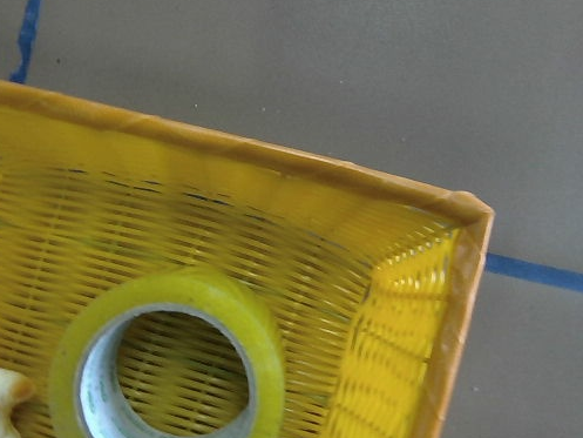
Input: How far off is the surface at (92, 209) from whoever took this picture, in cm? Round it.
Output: 30
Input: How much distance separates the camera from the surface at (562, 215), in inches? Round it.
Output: 12
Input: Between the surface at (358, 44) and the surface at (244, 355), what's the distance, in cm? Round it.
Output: 18
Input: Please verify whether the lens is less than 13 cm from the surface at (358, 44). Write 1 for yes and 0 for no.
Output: 0
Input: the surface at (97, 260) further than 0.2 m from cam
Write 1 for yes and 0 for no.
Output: 1
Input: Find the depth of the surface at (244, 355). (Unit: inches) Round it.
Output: 10
